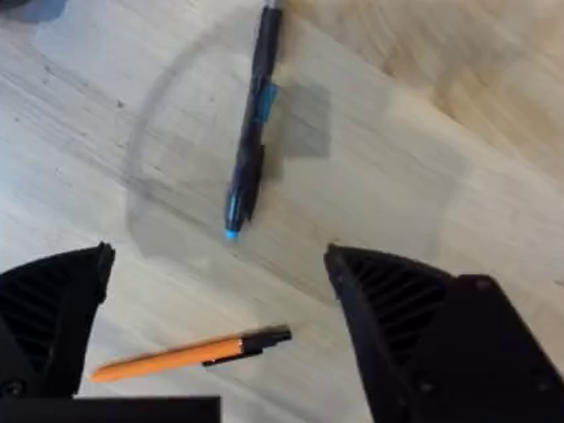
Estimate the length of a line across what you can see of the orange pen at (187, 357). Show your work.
True span ≈ 14.9 cm
Edge pixels: (91, 378), (292, 335)
Span in pixels = sqrt((292 - 91)^2 + (378 - 335)^2) = 206 px
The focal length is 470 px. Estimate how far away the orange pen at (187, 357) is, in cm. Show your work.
Depth = focal length * true span / span in pixels = 470 * 14.9 / 206 = 34.0 cm
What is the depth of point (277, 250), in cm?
30.7
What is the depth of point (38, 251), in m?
0.317
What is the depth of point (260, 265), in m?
0.311
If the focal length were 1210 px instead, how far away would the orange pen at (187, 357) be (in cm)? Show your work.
Depth = focal length * true span / span in pixels = 1210 * 14.9 / 206 = 87.5 cm
